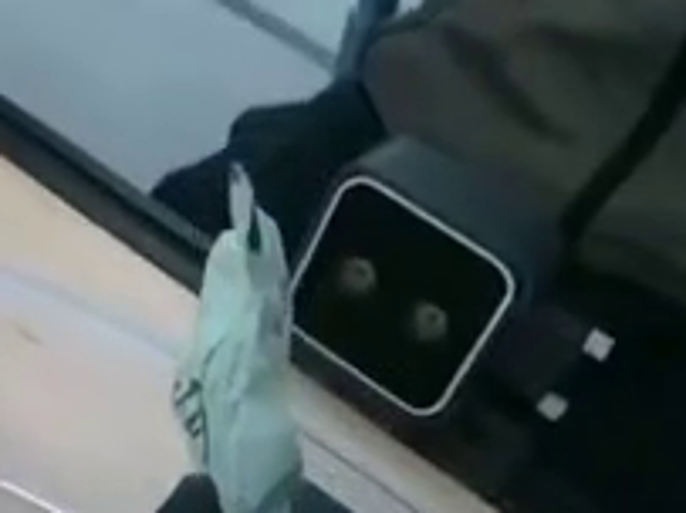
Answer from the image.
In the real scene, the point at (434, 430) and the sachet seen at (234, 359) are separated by 15.0 cm, point to point.
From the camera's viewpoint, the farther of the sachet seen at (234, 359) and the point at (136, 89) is the point at (136, 89).
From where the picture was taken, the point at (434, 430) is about 24.6 cm away.
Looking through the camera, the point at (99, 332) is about 24.4 cm away.
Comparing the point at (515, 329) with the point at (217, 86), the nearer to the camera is the point at (515, 329).
